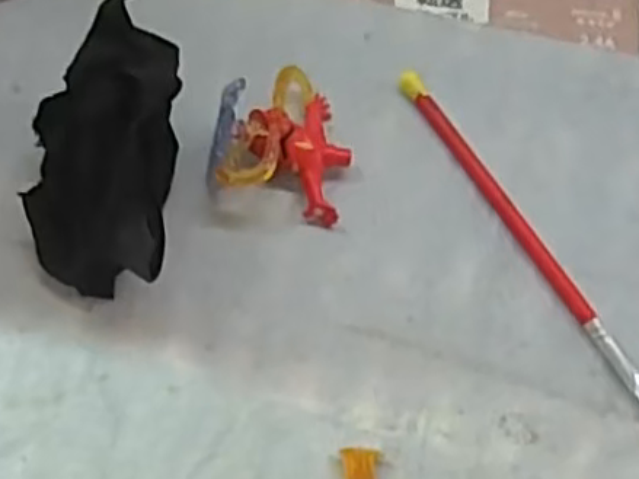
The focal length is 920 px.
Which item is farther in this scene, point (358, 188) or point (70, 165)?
point (358, 188)

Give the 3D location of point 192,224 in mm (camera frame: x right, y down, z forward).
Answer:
(-46, -5, 330)

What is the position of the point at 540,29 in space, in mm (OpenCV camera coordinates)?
(86, -83, 377)

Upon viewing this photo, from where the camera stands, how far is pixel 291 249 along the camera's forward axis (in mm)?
329

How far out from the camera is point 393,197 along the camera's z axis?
0.341 metres

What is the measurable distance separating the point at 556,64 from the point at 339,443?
17.1 centimetres

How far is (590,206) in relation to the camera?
0.344 metres

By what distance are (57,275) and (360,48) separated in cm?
14.8

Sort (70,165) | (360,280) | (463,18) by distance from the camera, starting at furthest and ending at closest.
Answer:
(463,18), (360,280), (70,165)

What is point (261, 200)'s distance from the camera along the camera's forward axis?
1.102 feet

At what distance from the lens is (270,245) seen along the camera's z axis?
0.330 meters

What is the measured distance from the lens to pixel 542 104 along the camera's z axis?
36.0 centimetres

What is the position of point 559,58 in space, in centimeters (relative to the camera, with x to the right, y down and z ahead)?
(9.2, -7.0, 37.2)

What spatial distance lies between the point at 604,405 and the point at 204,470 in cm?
13.1

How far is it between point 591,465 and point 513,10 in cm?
17.7

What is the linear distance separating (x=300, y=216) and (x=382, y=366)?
0.198 ft

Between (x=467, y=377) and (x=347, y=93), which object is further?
(x=347, y=93)

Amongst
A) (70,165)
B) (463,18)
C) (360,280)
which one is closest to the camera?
(70,165)

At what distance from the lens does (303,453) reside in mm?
301

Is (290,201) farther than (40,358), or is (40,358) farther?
(290,201)

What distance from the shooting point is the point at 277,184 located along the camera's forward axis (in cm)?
33.8

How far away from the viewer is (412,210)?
338mm

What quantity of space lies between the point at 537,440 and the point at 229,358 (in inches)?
4.01
